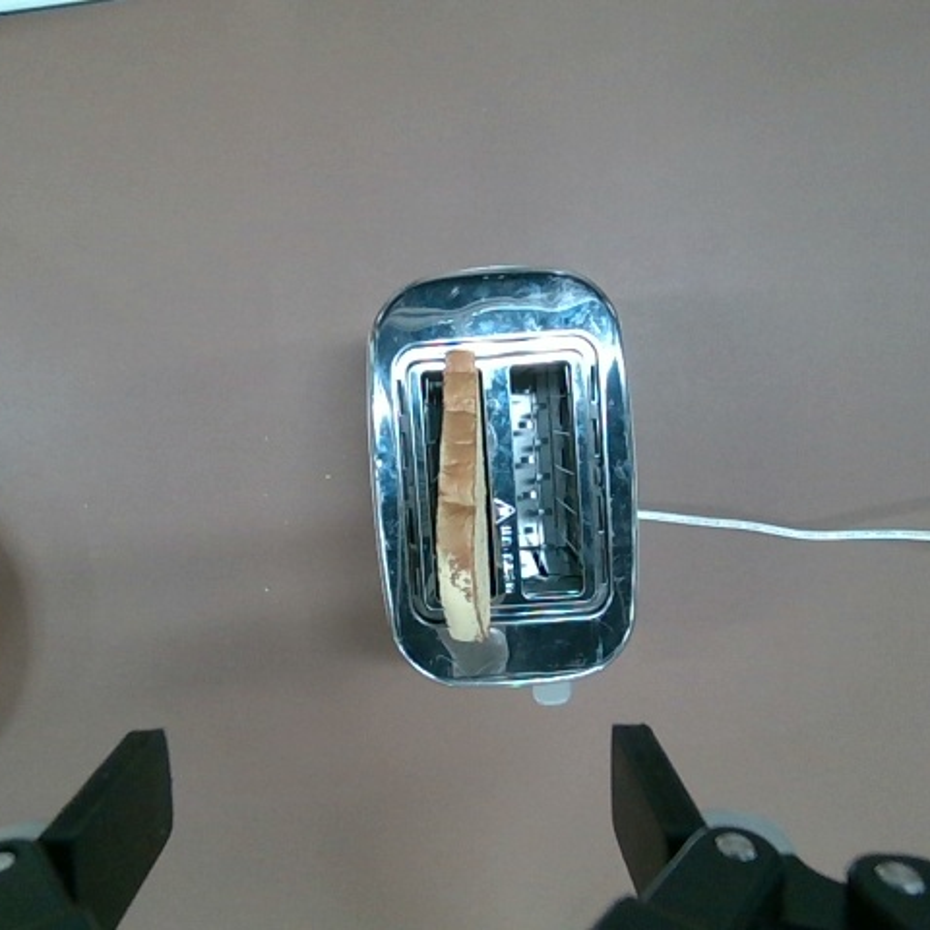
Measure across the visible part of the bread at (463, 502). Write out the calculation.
Real size: about 16.0 cm
Edge pixels: (463, 349), (463, 640)
Apparent size = 640 - 349 = 291 px
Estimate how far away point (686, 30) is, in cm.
58.6
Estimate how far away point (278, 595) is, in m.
0.634
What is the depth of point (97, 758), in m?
0.653
